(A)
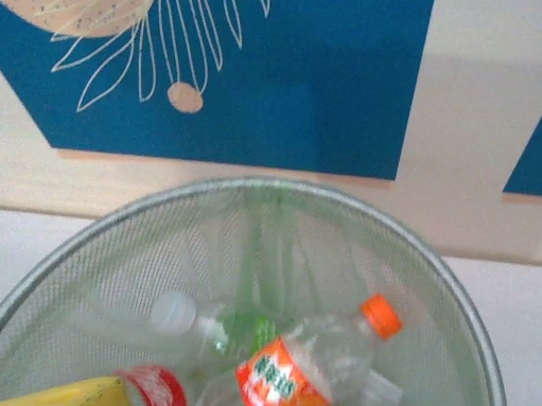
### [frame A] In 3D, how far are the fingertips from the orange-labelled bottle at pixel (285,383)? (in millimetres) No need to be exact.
177 millimeters.

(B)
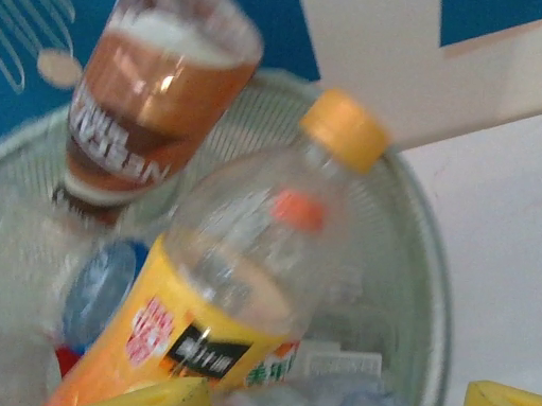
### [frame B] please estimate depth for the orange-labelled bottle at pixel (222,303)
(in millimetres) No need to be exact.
135 millimeters.

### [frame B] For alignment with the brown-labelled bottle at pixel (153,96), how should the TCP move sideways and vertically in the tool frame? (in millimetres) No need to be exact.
Left by 73 millimeters, up by 53 millimeters.

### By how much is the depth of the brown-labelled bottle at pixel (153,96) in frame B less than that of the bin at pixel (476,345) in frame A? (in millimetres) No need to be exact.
47 millimeters.

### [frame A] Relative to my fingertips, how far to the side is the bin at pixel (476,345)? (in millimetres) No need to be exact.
Right by 72 millimeters.

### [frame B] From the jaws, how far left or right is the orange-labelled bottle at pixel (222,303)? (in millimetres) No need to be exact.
Left by 37 millimeters.

